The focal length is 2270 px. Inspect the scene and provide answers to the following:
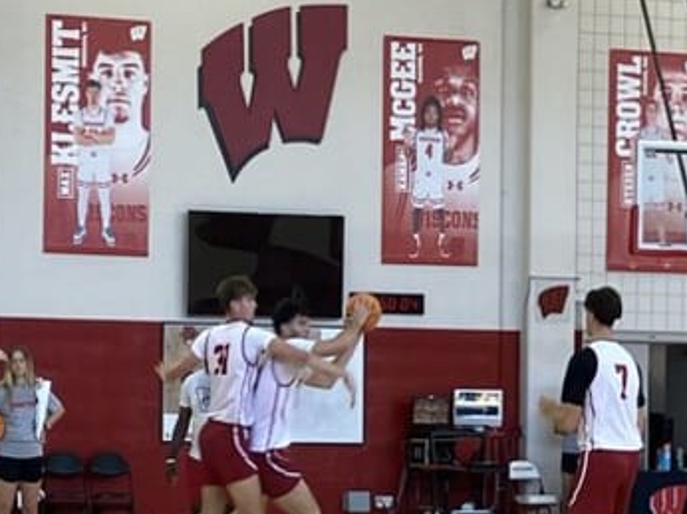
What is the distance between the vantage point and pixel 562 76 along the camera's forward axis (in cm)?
2550

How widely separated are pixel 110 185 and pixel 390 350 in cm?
361

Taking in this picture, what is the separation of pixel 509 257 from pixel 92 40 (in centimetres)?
527

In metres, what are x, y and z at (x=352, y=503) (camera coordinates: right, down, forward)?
(0.10, 2.69, 24.77)

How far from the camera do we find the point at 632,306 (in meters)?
25.9

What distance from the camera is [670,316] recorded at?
85.5 ft

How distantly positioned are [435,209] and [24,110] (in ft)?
15.3

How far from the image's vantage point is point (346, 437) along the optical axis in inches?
978

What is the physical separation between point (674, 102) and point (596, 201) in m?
1.51

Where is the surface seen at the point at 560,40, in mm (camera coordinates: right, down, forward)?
(2429, -2417, 25481)

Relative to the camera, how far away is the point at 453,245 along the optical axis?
25.2 m

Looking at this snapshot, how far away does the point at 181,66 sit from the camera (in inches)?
954

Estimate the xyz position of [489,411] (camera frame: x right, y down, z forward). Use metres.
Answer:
(1.60, 1.70, 24.91)

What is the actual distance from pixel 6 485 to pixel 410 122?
966 centimetres

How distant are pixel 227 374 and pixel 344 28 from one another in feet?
39.7

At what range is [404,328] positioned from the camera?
25.0 metres

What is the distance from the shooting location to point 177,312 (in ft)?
79.2

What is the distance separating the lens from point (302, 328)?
13523 millimetres

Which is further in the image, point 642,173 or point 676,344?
point 676,344
